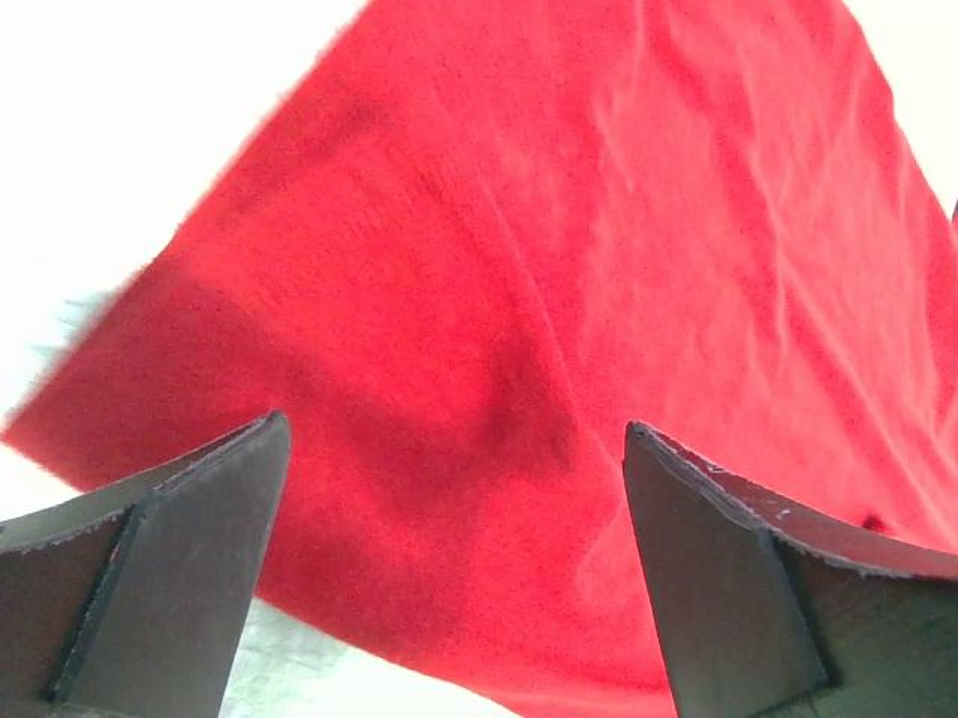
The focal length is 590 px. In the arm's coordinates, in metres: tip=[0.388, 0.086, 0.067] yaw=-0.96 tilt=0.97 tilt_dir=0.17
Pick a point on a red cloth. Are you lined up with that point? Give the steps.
Red cloth: pixel (524, 228)
Where the gripper would land, going straight down: (384, 412)
Offset right in the image ≈ 0.052 m
Offset up in the image ≈ 0.064 m
Image right, in the arm's axes = (cos(yaw), sin(yaw)) = (cos(-0.96), sin(-0.96)) = (0.574, -0.819)
Image up, in the arm's axes = (-sin(yaw), cos(yaw)) = (0.819, 0.574)
Move = offset right · image right + offset up · image up = 0.052 · (0.574, -0.819) + 0.064 · (0.819, 0.574) = (0.082, -0.006) m
New position = tip + move = (0.388, 0.086) + (0.082, -0.006) = (0.470, 0.080) m
Length of the move = √(0.082² + (-0.006)²) = 0.082 m
Lined up (within 0.02 m)? 0.082 ≥ 0.02, so no
